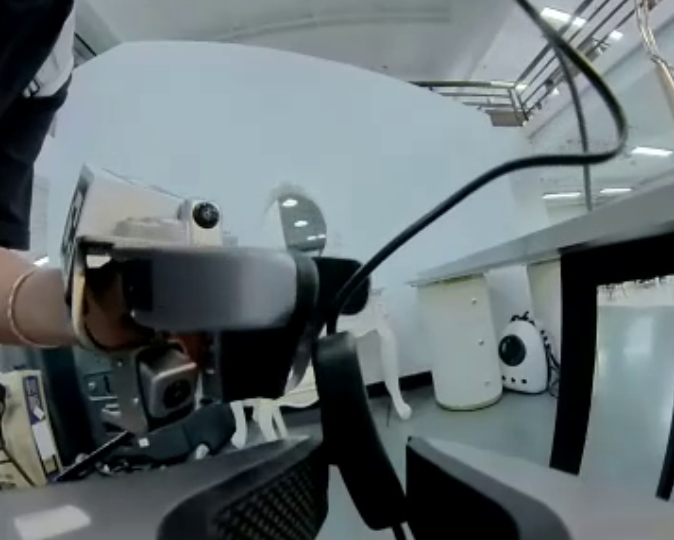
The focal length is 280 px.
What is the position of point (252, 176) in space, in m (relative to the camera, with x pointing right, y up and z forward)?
(-0.607, 0.665, 2.001)

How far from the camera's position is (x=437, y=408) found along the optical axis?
145.8 cm

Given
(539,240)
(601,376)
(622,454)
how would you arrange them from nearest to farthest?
1. (539,240)
2. (622,454)
3. (601,376)

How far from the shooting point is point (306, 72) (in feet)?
6.894

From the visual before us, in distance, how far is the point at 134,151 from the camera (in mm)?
1965

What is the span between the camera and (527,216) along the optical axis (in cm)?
475.3

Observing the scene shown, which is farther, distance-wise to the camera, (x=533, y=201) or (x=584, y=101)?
(x=533, y=201)

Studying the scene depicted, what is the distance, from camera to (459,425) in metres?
1.184

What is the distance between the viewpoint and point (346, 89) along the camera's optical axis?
2.086m

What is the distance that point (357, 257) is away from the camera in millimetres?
1950

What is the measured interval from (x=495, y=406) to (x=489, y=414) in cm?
9.5

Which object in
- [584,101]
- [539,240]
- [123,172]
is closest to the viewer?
[539,240]

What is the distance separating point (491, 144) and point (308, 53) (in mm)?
5239

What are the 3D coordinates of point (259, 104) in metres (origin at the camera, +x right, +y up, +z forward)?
(-0.609, 1.268, 2.064)

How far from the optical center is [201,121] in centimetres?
204.0

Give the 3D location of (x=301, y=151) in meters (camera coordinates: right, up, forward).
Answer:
(-0.267, 0.851, 2.024)

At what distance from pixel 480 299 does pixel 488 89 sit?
4529mm

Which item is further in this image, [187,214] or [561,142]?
[561,142]

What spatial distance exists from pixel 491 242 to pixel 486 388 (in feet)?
3.741

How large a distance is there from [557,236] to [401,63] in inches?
295.27

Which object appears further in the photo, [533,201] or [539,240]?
[533,201]

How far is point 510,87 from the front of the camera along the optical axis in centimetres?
376.6

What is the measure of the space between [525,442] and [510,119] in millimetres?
4834
